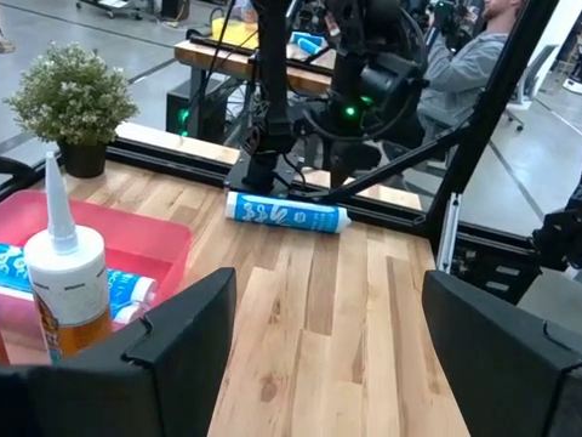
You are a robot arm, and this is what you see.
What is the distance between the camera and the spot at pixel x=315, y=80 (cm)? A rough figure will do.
Looks like 167 centimeters.

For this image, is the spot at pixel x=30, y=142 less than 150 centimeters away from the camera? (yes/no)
no

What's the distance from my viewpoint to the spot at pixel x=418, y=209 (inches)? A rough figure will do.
About 32 inches.

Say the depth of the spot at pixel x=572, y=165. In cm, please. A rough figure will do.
The spot at pixel x=572, y=165 sits about 378 centimeters away.

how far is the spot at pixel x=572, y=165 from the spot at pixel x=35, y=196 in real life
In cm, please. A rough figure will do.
Best guess: 453 centimeters.

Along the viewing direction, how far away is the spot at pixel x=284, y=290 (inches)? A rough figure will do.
It's about 23 inches away.

